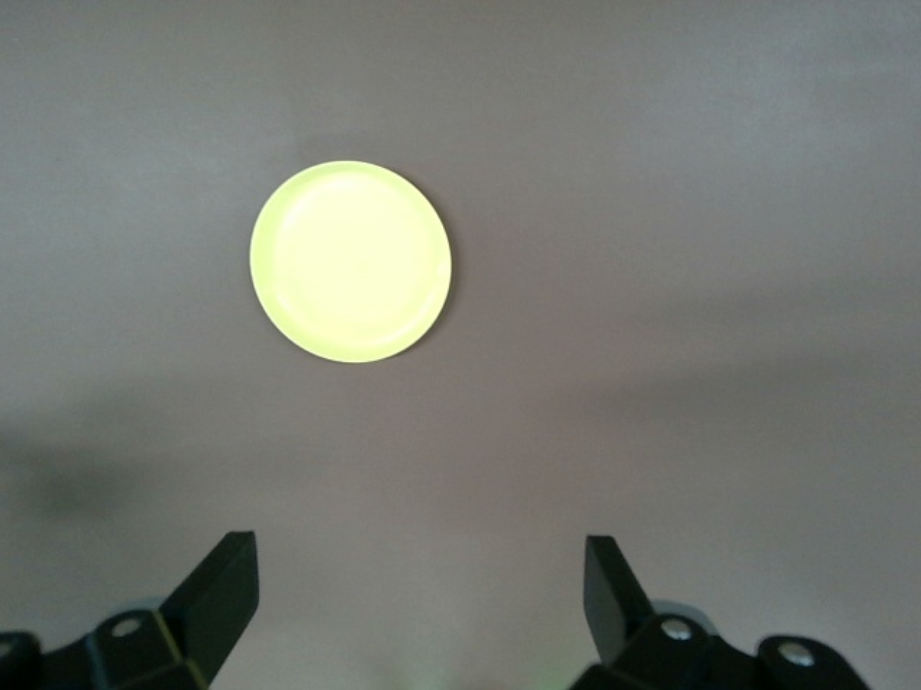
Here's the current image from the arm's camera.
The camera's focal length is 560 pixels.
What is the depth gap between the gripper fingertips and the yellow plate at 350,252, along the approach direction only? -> approx. 369 millimeters
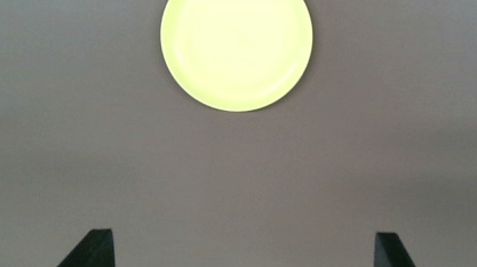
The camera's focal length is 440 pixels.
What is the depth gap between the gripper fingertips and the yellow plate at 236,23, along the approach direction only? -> approx. 395 millimeters
